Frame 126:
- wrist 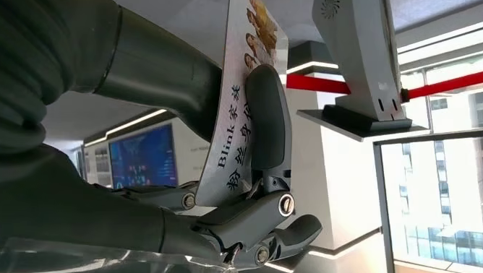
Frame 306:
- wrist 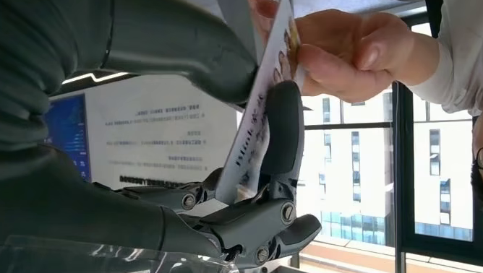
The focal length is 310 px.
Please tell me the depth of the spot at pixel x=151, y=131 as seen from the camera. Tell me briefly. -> Looks like 3.89 m.
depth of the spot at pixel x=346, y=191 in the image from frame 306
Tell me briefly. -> 3.45 m or so.
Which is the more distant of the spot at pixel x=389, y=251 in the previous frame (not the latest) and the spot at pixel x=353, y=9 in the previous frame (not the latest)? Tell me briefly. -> The spot at pixel x=389, y=251 in the previous frame (not the latest), it's more distant.
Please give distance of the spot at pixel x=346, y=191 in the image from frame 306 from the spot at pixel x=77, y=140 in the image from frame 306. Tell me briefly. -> It's about 3.96 m.
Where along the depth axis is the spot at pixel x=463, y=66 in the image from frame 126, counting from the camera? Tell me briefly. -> About 3.12 m from the camera.
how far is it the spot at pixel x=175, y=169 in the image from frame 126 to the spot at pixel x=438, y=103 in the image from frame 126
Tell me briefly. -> ~3.73 m
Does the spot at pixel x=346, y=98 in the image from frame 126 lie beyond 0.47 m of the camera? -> yes
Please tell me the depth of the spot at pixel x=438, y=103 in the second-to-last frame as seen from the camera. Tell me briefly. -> 3.02 m.
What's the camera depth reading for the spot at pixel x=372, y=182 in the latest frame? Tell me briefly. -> Close to 3.26 m.
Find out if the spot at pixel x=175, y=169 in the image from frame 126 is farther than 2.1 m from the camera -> yes
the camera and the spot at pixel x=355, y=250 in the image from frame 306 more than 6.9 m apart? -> no
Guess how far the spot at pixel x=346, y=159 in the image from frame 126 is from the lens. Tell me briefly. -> About 3.09 m.
